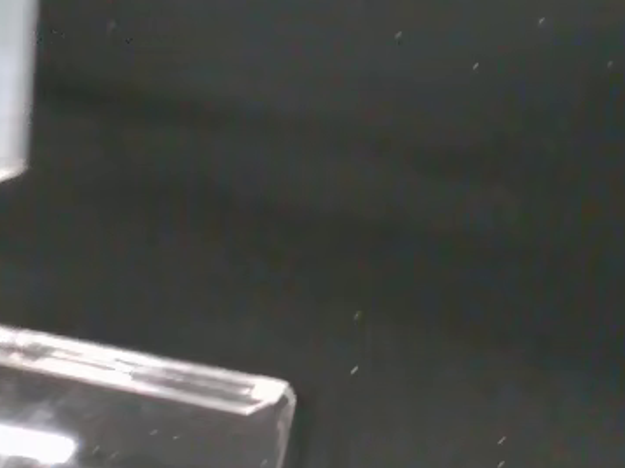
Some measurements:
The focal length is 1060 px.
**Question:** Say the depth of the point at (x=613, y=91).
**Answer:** 39.7 centimetres from the camera.

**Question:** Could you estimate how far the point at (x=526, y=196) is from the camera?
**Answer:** I'd say 34.9 centimetres.

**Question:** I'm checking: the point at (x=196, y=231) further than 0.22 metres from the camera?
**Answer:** Yes

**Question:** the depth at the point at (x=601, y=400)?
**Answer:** I'd say 28.9 centimetres.

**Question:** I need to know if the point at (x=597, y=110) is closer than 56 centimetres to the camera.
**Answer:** Yes

